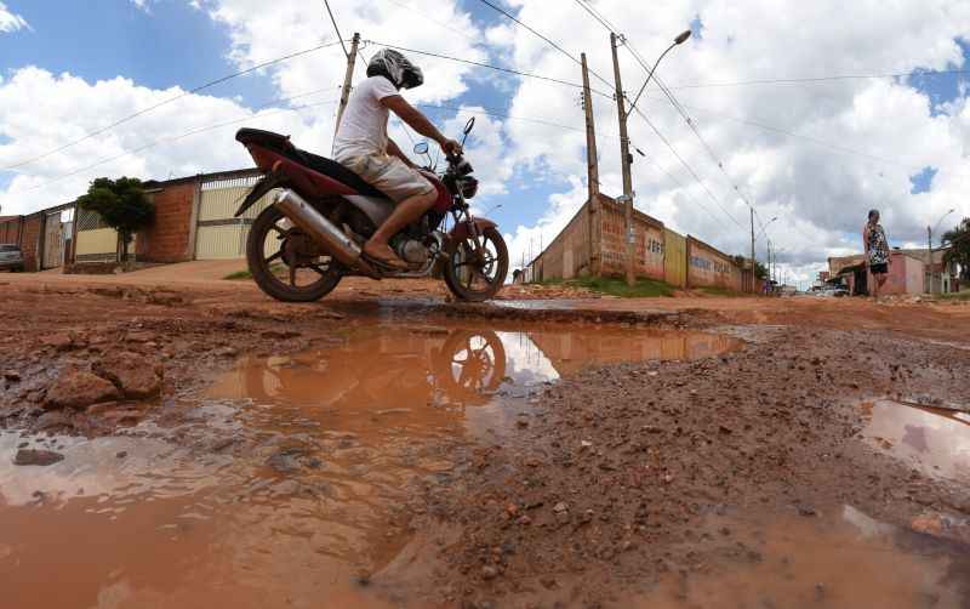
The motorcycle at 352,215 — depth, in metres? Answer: 4.21 m
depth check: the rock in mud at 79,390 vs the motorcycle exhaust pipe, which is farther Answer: The motorcycle exhaust pipe
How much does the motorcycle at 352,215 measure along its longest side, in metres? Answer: 1.90 m
